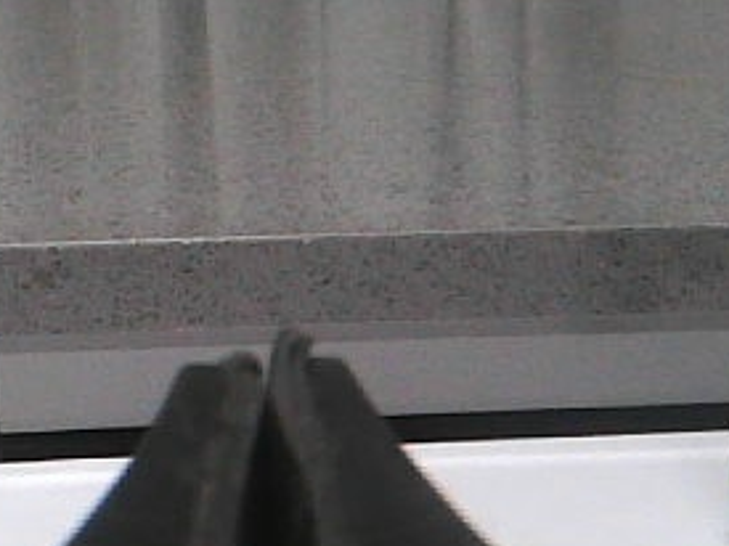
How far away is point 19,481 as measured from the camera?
0.527m

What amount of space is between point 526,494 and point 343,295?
10.6 cm

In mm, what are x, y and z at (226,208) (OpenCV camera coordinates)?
(-59, -28, 554)

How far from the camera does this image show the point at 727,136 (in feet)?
2.204

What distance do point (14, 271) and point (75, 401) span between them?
6.7cm

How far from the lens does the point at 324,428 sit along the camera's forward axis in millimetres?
106

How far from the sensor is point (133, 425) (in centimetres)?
55.4

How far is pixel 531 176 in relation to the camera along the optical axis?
60.3cm

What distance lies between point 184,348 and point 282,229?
2.49 inches

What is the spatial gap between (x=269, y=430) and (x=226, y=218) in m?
0.429

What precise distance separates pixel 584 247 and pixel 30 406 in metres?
0.237

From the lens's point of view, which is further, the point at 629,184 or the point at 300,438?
the point at 629,184

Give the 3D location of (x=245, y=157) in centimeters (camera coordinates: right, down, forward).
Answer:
(-5.7, -5.5, 62.2)

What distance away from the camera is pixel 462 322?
54.4 centimetres

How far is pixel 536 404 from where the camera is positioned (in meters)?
0.576

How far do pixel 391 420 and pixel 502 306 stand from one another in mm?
72

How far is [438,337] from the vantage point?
1.818 ft

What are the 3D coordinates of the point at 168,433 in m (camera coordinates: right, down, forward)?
(-0.016, 0.013, 0.105)

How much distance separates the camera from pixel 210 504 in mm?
93
